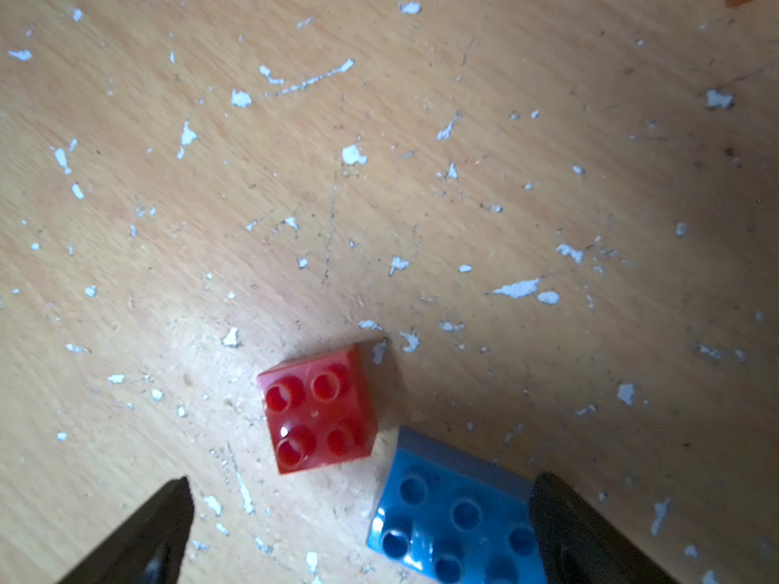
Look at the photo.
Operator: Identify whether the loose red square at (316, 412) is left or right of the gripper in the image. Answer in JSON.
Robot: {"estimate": "left"}
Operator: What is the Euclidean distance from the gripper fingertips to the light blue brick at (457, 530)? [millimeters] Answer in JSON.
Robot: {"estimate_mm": 36}
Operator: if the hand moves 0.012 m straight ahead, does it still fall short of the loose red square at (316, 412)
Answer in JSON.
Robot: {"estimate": true}
